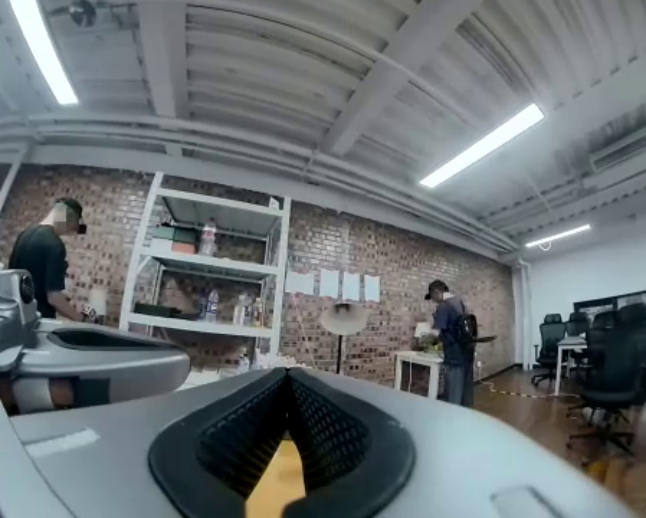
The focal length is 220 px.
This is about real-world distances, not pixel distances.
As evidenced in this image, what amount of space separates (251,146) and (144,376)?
2.141 m

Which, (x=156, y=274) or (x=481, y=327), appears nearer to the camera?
(x=156, y=274)

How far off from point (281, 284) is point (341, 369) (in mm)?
1287

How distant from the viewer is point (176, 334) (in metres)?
1.497

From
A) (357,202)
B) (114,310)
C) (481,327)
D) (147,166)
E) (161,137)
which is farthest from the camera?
(481,327)

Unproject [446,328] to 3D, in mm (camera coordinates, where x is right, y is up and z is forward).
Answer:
(1225, -670, 1974)

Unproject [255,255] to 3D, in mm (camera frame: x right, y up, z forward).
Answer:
(-629, 35, 1951)

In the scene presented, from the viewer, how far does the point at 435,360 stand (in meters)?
1.993

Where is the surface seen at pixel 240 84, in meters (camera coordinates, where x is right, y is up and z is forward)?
(-0.657, 1.533, 1.492)

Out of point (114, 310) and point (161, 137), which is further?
point (161, 137)

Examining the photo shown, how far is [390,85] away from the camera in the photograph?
126.6cm

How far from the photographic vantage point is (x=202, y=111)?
5.534 ft

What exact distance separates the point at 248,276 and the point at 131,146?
191.1 cm

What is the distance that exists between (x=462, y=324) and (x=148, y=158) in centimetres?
352.1

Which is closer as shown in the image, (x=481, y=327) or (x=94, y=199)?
(x=94, y=199)

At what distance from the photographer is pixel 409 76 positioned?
3.912ft

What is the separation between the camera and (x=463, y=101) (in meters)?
1.567

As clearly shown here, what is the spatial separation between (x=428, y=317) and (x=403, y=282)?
624mm

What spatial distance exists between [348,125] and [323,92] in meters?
0.394

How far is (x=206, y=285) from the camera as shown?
67.04 inches

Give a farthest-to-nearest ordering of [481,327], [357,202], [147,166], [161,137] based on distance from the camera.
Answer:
[481,327], [357,202], [147,166], [161,137]

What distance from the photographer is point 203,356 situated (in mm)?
1558

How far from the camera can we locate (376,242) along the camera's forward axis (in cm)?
263.3
